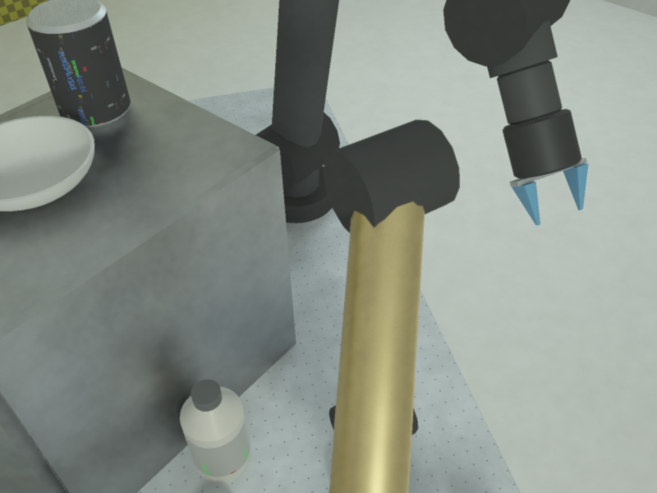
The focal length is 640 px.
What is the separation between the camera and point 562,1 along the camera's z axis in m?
0.68

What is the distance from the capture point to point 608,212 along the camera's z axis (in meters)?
2.12

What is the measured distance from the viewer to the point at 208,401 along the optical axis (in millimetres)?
635

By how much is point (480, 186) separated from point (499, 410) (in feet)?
2.91

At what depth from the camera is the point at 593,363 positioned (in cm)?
169.2

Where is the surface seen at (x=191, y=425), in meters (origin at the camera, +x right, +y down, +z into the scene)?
(-0.140, 0.183, 0.650)

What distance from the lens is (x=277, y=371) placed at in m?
0.82

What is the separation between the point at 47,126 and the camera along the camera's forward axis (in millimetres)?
619

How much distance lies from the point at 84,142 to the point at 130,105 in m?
0.10

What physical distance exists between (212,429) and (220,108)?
0.77 m

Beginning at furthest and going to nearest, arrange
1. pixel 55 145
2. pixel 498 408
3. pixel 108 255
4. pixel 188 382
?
pixel 498 408, pixel 188 382, pixel 55 145, pixel 108 255

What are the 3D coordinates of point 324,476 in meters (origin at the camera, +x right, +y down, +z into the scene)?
(-0.004, 0.259, 0.717)

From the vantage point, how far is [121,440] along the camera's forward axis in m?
0.64

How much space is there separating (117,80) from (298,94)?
0.919 ft

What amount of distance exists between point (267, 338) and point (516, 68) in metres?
0.42

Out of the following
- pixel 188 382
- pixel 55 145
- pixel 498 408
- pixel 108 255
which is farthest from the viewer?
pixel 498 408

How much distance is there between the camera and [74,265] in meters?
0.52

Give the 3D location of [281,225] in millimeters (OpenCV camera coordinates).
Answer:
(-51, -23, 690)

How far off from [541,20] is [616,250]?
1.52 meters

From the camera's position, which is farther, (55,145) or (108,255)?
(55,145)

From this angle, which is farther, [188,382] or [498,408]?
[498,408]

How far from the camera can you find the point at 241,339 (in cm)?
73.3

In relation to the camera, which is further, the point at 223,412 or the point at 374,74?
the point at 374,74
